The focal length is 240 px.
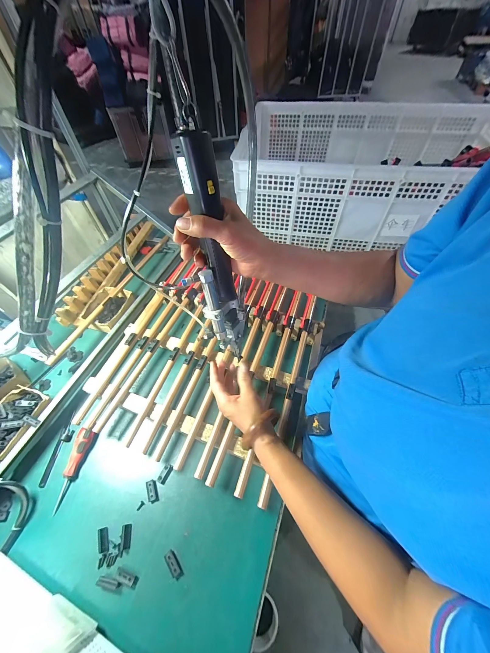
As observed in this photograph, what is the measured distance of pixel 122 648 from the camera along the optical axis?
13.93 inches

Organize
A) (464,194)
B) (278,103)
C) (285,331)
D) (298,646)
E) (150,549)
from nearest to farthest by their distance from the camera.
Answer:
(464,194), (150,549), (285,331), (298,646), (278,103)

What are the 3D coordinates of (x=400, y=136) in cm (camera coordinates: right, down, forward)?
(73.7, -89.9, 112.9)

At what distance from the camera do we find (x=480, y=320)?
189 millimetres

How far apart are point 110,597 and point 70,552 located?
4.28 inches

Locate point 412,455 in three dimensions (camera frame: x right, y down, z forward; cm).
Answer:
(13.8, 10.6, 19.7)

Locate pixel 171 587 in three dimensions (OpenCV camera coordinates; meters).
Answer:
(-0.121, 0.431, 0.394)

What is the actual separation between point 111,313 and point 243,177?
607mm

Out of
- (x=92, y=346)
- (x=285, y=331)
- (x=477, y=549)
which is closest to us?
(x=477, y=549)

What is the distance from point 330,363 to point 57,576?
1.947ft

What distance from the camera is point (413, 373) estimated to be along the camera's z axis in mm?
223

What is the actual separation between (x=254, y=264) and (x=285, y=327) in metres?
0.340

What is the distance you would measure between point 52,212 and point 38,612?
0.541 metres

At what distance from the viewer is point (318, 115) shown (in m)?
1.125

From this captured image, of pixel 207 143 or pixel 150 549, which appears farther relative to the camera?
pixel 150 549

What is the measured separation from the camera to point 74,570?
0.412 m

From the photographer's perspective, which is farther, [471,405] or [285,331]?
[285,331]

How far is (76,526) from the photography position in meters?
0.450

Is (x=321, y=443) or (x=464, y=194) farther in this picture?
(x=321, y=443)

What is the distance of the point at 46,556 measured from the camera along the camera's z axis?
0.427m

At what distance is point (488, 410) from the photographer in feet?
0.527

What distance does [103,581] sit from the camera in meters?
0.399
